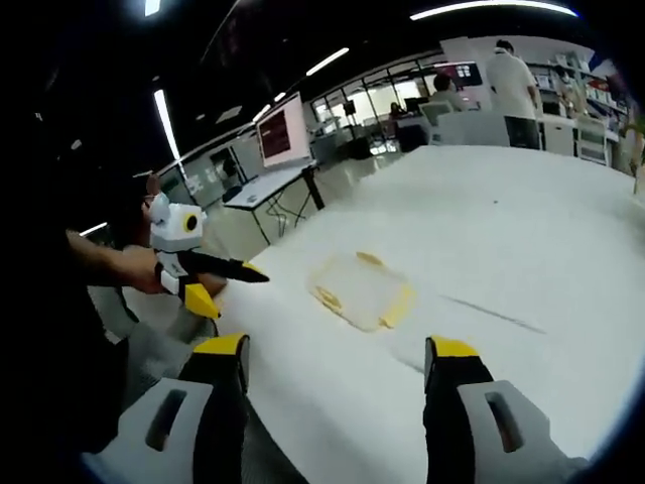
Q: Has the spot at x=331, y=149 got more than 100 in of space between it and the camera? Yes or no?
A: yes
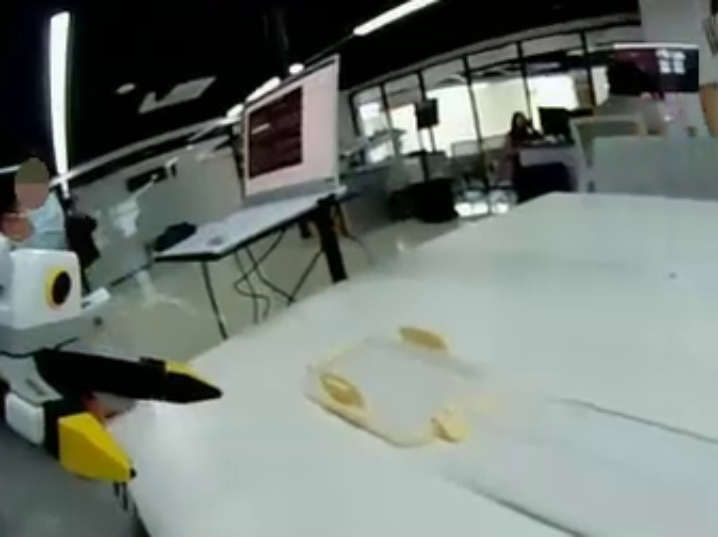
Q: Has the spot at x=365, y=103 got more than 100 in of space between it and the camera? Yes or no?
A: yes
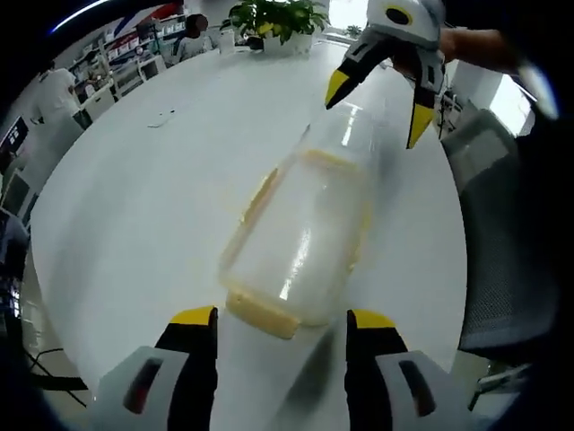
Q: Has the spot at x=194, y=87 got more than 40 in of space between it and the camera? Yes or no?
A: no
